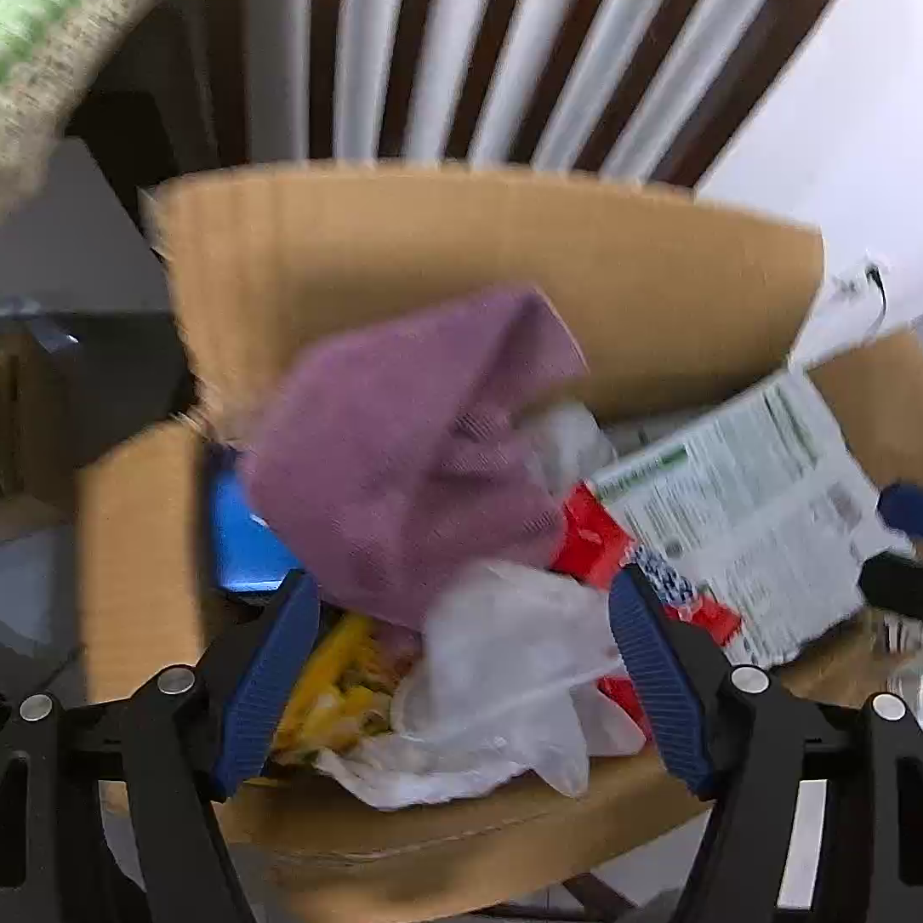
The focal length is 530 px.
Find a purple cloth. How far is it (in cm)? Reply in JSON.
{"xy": [384, 464], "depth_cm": 14.4}
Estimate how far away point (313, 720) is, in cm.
15.0
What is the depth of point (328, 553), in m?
0.136
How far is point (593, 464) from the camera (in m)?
0.226
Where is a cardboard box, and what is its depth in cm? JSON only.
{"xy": [682, 299], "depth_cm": 20.1}
